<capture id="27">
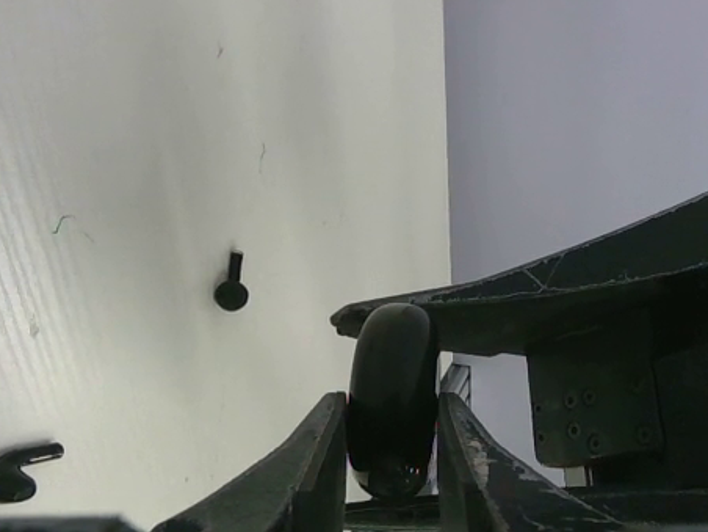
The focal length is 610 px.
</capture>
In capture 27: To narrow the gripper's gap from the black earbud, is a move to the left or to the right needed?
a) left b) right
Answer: a
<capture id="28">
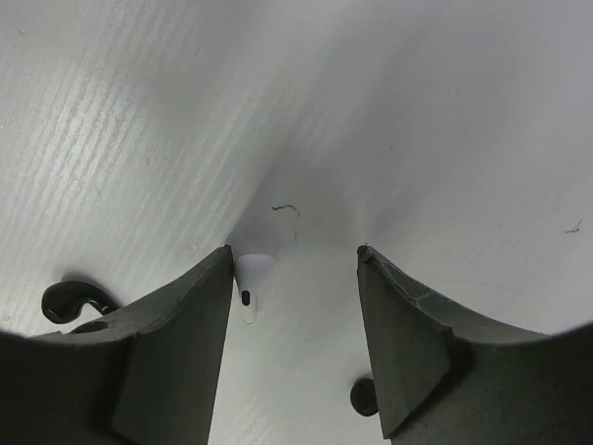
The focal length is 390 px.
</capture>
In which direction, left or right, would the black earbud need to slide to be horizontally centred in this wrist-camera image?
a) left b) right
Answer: b
